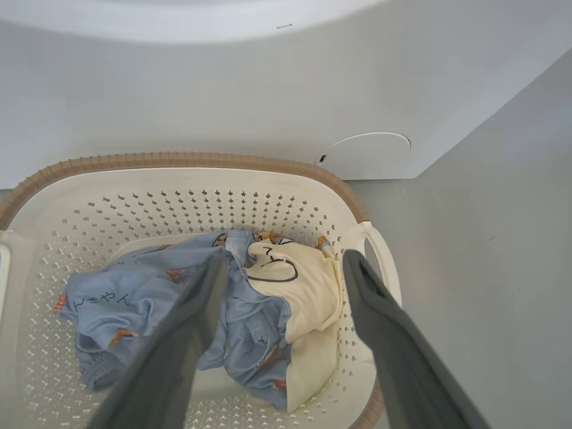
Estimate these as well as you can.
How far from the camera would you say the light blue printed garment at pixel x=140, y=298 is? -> 24.2 cm
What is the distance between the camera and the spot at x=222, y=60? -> 18.1 cm
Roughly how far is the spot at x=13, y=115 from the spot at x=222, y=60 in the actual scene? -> 15.7 cm
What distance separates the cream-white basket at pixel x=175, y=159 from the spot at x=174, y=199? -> 5.3 cm
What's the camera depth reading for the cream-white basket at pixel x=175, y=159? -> 24.1 cm
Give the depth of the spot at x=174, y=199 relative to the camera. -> 28.1 cm
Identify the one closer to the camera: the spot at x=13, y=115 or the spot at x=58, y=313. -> The spot at x=13, y=115
